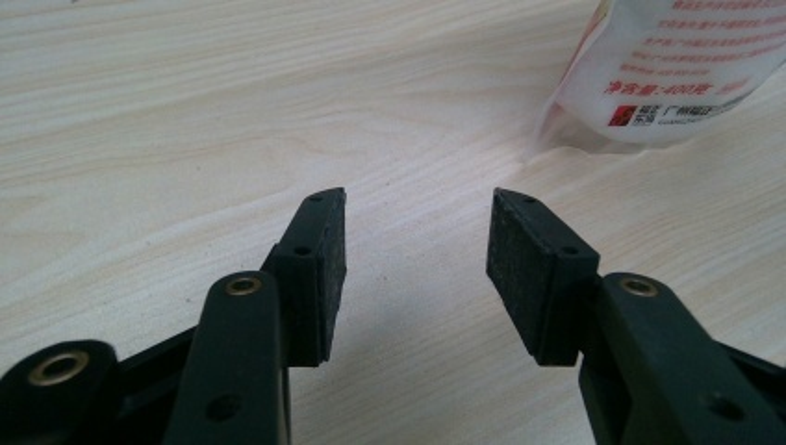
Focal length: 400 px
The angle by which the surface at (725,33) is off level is 90 degrees.
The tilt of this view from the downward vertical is 29 degrees.
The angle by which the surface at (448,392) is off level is 0 degrees.
